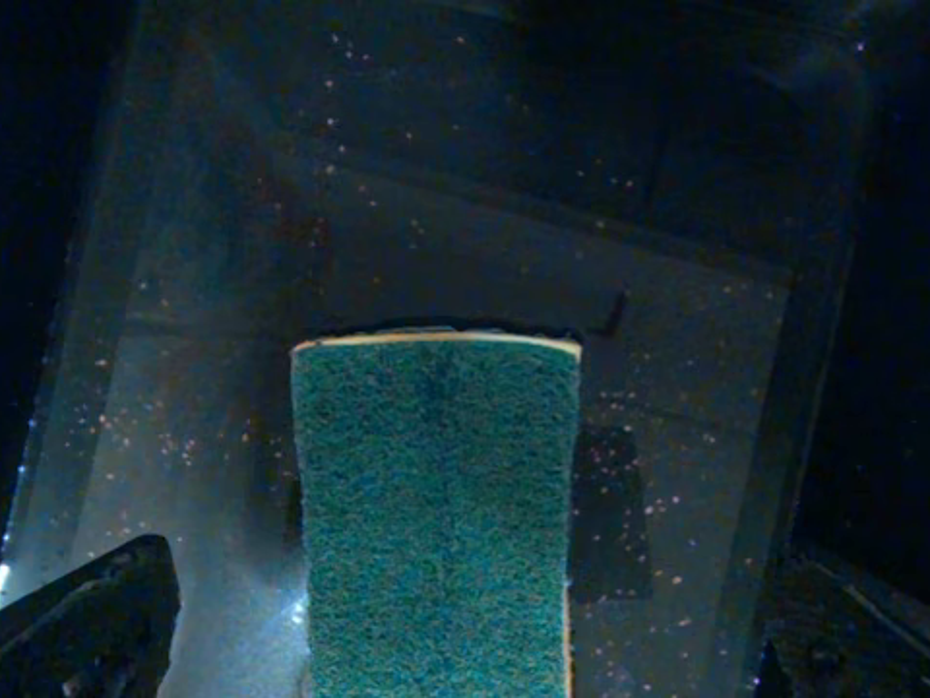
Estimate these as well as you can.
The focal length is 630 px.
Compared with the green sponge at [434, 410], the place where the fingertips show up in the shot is lower.
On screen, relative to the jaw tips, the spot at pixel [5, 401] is higher.
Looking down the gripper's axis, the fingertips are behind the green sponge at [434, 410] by 2.9 centimeters.
